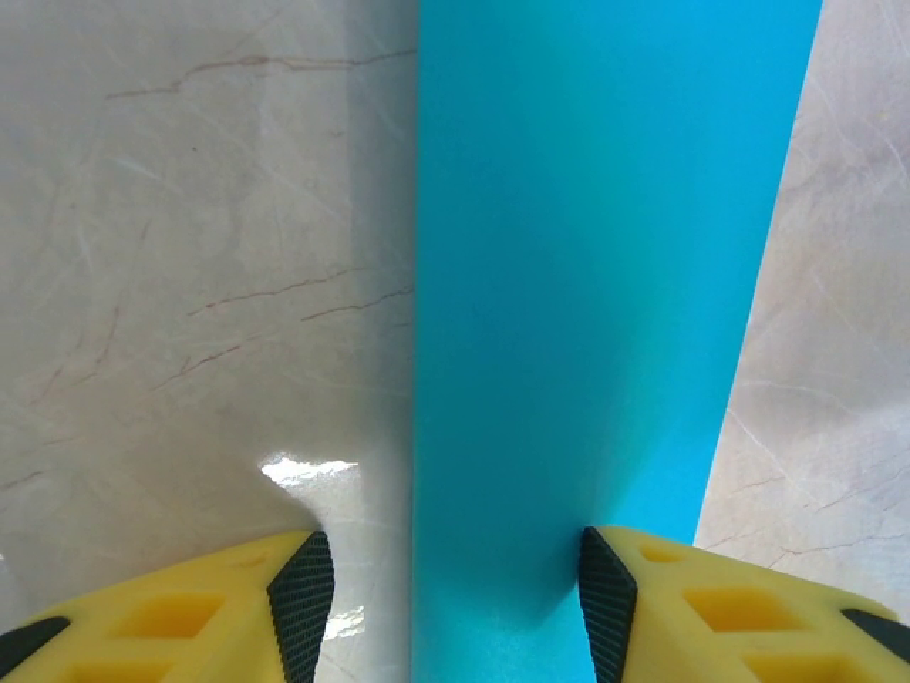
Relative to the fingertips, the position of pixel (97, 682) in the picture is lower.
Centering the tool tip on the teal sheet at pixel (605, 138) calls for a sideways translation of 2.4 centimeters right.
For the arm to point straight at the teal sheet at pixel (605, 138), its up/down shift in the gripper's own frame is 6.3 centimeters up.
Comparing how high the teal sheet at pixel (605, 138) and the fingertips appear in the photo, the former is higher.
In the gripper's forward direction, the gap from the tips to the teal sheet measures 2.5 centimeters.
